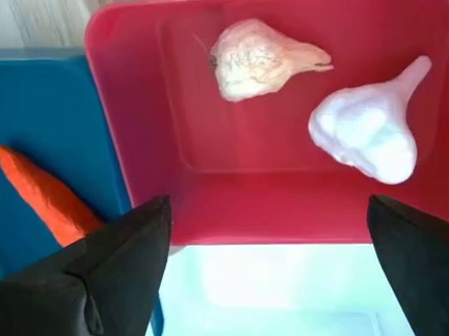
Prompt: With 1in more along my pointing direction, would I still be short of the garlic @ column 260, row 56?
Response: Yep.

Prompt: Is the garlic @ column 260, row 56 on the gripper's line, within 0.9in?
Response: Nope.

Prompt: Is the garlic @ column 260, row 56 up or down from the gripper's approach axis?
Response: Up.

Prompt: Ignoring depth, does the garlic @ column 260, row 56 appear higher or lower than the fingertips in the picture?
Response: Higher.

